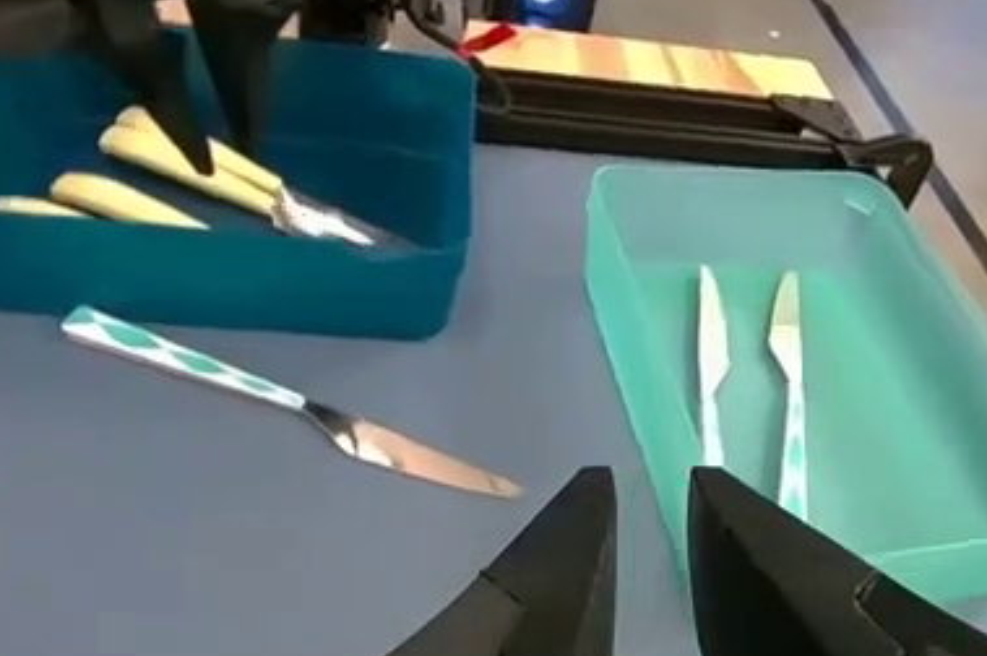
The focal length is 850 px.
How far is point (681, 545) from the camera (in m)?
0.371
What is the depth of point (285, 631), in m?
0.321
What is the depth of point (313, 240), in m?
0.385
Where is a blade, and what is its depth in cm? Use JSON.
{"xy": [365, 438], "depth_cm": 39.0}
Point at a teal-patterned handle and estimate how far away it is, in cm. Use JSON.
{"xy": [100, 331], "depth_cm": 40.0}
